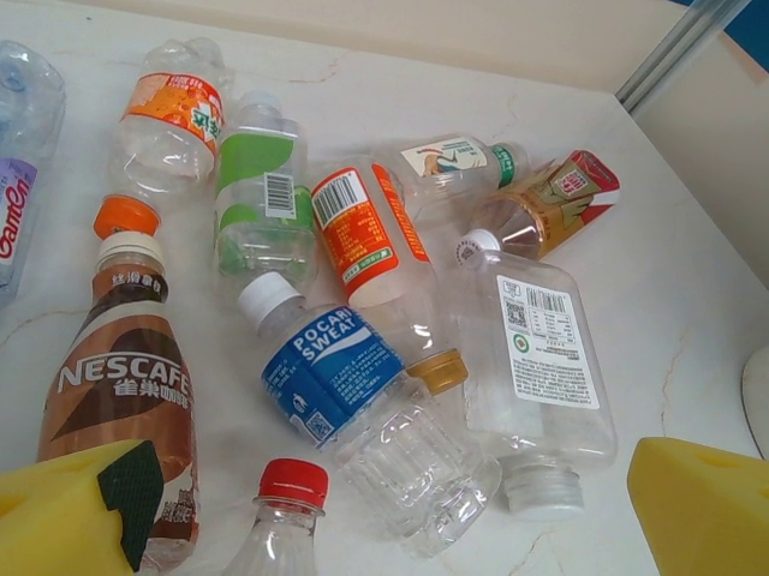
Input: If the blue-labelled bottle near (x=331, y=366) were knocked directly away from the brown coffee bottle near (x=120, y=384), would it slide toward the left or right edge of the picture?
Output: right
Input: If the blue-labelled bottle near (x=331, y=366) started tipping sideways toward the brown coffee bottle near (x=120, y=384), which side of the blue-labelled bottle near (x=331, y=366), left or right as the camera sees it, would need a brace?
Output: left
